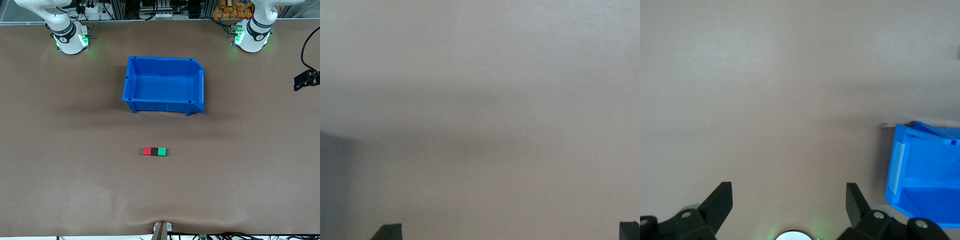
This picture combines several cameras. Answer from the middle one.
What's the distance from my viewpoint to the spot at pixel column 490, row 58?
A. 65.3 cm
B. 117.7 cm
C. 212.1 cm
A.

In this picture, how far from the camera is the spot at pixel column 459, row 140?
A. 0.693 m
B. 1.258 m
A.

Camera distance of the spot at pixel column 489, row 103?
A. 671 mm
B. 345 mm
A.

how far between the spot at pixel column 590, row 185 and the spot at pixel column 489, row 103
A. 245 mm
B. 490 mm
A.

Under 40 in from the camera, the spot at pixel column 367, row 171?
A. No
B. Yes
B.

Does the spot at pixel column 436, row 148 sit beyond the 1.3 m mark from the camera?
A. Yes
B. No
B.

